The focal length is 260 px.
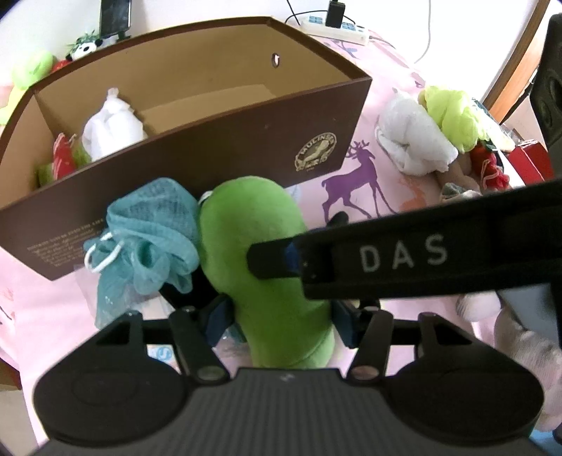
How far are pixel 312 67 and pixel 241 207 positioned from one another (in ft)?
0.637

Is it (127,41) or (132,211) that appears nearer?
(132,211)

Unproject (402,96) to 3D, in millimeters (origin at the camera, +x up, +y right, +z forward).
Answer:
(181, 150, 291)

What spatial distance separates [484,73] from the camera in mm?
867

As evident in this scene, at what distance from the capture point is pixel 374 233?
56mm

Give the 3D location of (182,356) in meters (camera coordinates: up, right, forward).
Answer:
(-0.037, -0.032, 0.067)

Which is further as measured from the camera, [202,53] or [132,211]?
[202,53]

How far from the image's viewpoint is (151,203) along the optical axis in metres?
0.130

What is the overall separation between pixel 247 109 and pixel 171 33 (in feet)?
0.723

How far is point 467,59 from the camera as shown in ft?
2.534

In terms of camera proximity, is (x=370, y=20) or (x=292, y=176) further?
(x=370, y=20)

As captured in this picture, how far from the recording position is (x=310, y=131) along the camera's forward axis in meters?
0.187

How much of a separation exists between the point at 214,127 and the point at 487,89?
163.5cm

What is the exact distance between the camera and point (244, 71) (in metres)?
0.318

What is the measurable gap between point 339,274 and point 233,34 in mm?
340

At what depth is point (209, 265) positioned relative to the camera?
14.1 cm

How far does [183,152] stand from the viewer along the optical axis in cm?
13.7

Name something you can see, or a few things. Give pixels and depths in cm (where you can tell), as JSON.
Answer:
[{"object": "teal mesh puff", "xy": [151, 239]}, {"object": "brown box", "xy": [218, 165], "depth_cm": 16.4}]
